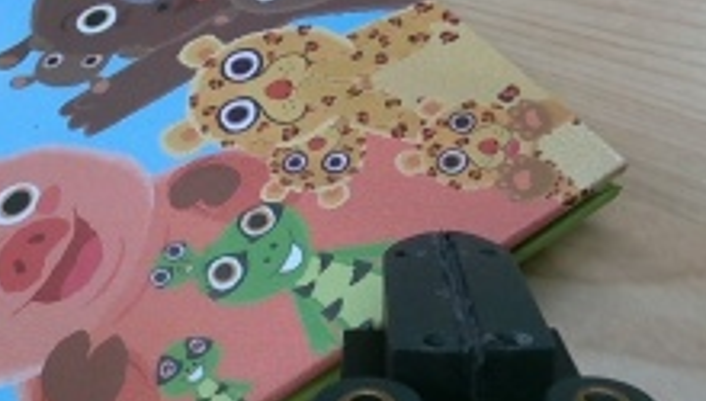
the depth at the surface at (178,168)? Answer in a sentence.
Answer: It's 123 mm away.
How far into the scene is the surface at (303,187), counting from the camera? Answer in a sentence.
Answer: It's 113 mm away.
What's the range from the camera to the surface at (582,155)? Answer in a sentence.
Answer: I'd say 112 mm.
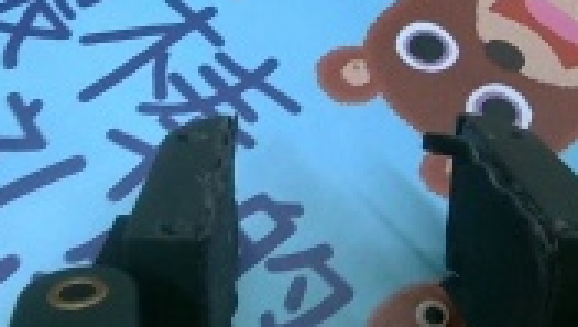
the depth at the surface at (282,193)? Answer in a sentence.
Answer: It's 118 mm away.
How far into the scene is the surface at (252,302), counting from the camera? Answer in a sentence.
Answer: It's 108 mm away.
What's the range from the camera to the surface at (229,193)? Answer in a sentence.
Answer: I'd say 87 mm.
